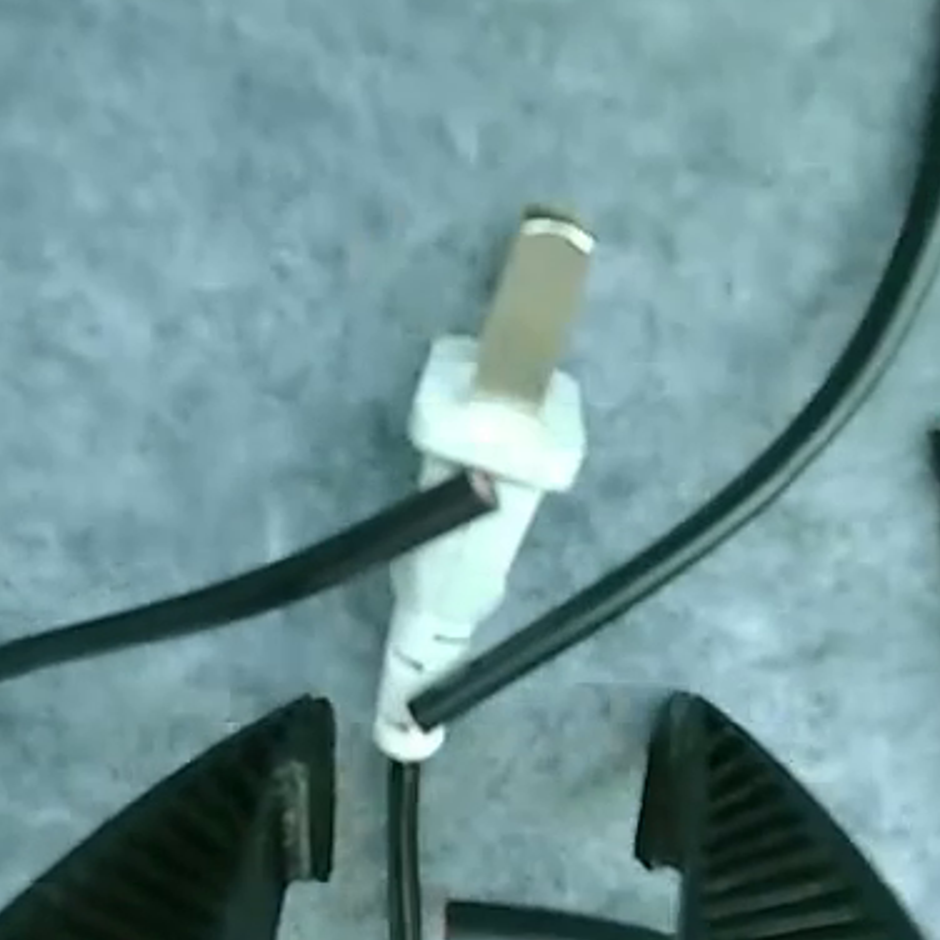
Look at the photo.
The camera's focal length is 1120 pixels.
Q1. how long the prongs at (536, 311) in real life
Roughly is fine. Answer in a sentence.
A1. At full length, the prongs at (536, 311) measures close to 18 mm.

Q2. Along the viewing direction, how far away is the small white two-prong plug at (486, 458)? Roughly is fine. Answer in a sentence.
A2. The distance between the lens and the small white two-prong plug at (486, 458) is 107 mm.

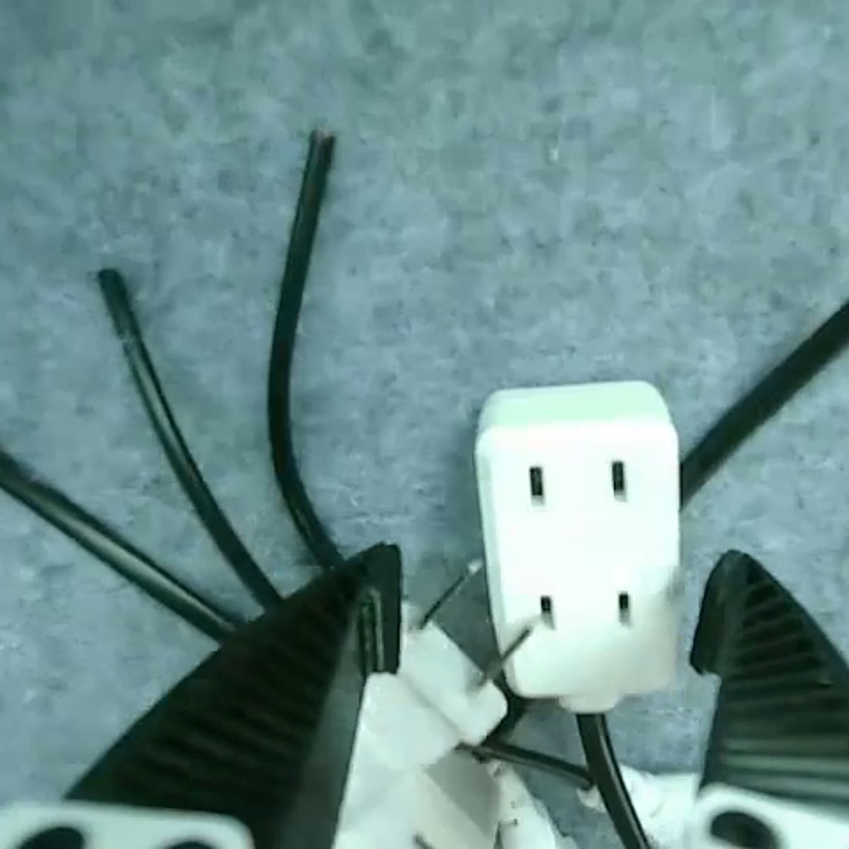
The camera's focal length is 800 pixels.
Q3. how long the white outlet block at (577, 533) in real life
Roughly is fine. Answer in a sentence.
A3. At full length, the white outlet block at (577, 533) measures close to 58 mm.

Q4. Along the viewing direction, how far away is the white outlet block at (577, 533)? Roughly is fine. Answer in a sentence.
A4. The distance between the lens and the white outlet block at (577, 533) is 131 mm.

